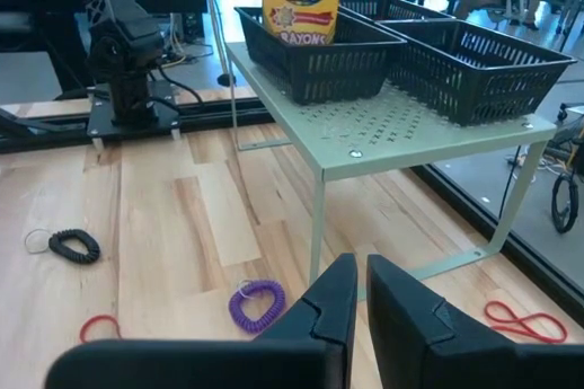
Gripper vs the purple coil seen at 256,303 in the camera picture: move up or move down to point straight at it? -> Down, in the image.
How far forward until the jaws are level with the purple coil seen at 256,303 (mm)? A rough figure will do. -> The purple coil seen at 256,303: 182 millimeters.
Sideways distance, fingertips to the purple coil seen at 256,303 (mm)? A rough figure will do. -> Something like 79 millimeters to the left.
